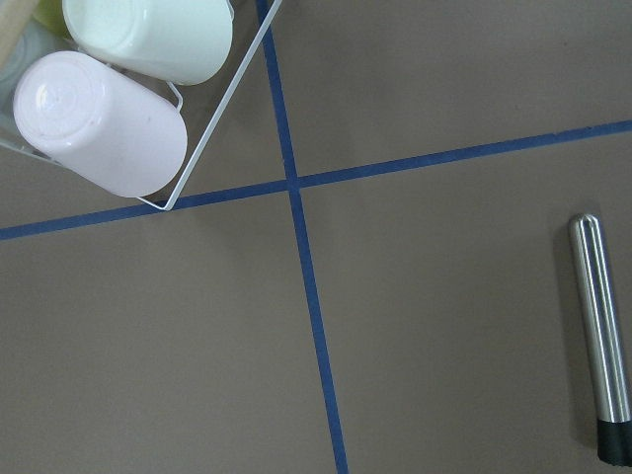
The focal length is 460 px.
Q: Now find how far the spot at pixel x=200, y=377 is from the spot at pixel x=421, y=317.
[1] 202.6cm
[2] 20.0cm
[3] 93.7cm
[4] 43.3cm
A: 2
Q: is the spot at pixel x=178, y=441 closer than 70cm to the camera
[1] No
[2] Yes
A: 2
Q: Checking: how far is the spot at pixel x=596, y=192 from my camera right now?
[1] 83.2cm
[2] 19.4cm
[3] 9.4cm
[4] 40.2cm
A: 4
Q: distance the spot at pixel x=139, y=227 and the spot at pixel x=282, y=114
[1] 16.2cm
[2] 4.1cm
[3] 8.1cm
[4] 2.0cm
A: 1
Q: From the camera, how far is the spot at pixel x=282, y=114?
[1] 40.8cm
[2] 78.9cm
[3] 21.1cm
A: 1
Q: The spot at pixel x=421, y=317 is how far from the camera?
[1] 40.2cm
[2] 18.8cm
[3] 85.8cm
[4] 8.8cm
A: 1
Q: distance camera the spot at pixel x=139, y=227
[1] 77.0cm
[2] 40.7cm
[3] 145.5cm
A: 2
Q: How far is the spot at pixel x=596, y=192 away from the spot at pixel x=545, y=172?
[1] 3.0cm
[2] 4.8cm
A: 2
